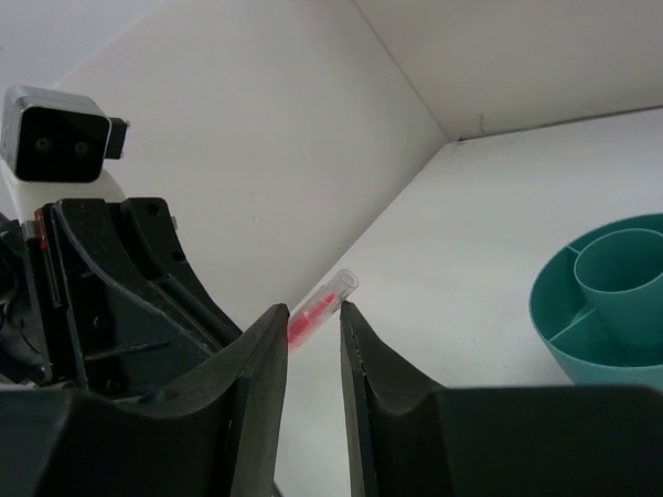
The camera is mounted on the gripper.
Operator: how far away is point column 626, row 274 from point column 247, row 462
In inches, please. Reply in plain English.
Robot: approx 13.3 in
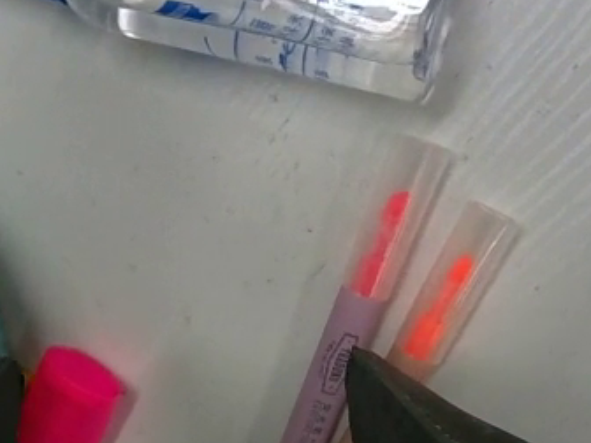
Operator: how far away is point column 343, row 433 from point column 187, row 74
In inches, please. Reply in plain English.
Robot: approx 4.0 in
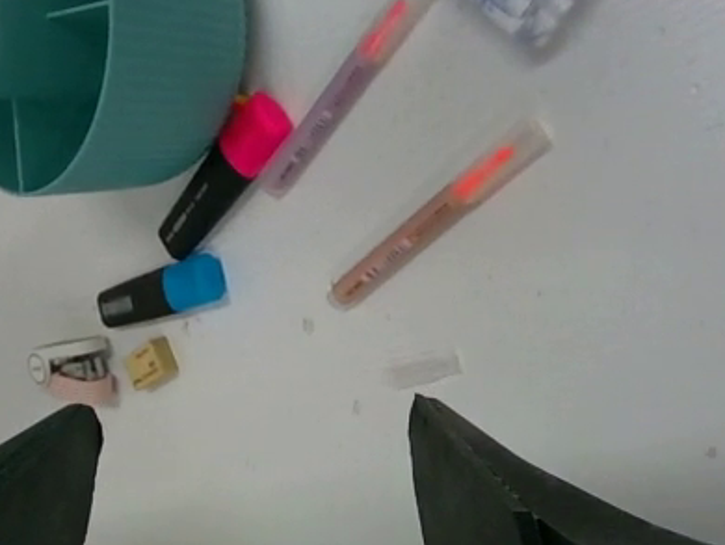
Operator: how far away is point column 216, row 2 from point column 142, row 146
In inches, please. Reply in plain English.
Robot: approx 2.7 in
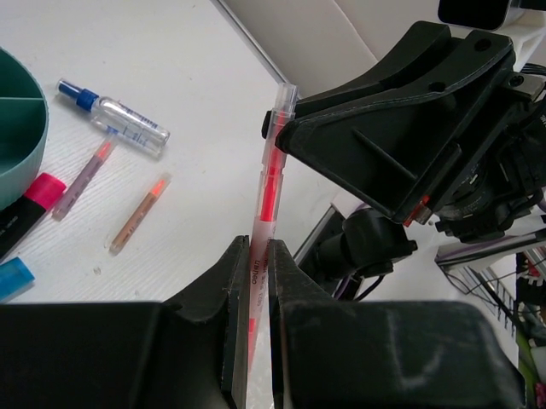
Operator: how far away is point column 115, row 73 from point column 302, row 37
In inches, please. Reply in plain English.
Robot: approx 14.8 in
